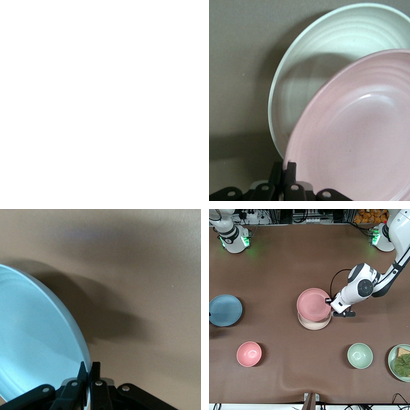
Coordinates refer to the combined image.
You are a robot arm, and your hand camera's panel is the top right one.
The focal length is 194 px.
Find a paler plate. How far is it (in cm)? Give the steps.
Pixel: (345, 51)
Opposite edges: (267, 110), (405, 15)
Size in pixels = sqrt((405 - 267)**2 + (110 - 15)**2) = 168 px
Real size ~ 16.1 cm
Depth = focal length * real size / size in pixels = 194 * 16.1 / 168 = 18.6 cm
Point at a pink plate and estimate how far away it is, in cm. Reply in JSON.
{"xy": [374, 135], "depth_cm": 17.6}
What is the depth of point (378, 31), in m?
0.194
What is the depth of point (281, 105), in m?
0.192
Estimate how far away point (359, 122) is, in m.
0.169
